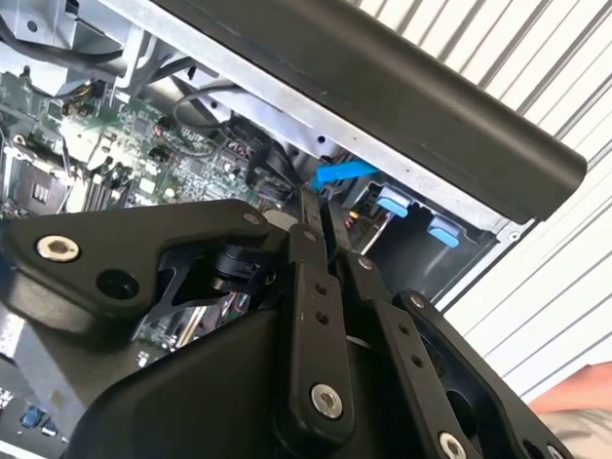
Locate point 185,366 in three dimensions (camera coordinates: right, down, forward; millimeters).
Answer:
(-21, 24, 67)

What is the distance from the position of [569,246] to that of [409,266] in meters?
0.194

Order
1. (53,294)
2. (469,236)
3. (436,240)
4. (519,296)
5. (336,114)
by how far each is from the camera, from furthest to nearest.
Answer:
(519,296) → (436,240) → (469,236) → (336,114) → (53,294)

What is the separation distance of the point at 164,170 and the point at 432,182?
10.50 inches

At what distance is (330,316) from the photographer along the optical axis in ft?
0.285

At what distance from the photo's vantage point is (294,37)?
0.502ft

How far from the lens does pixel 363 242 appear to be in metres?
0.215

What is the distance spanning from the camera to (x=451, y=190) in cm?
17.6

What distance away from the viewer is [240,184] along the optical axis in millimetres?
355

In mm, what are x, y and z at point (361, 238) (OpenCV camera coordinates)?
(30, 5, 214)

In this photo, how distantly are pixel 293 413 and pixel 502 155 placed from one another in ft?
0.488

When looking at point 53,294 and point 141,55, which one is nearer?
point 53,294

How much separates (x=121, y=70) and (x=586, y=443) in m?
0.857

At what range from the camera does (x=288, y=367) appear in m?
0.070

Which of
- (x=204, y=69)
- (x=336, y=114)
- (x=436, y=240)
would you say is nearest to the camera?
(x=336, y=114)

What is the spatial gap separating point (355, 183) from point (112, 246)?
5.74 inches

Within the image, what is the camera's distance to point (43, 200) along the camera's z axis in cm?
39.2

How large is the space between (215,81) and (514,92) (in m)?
0.227

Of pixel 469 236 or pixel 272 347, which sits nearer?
pixel 272 347

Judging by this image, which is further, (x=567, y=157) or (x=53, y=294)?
(x=567, y=157)

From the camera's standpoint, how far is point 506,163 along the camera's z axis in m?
0.167

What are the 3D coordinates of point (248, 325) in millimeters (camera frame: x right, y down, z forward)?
(-12, 21, 84)

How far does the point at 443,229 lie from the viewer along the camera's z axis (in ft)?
0.642
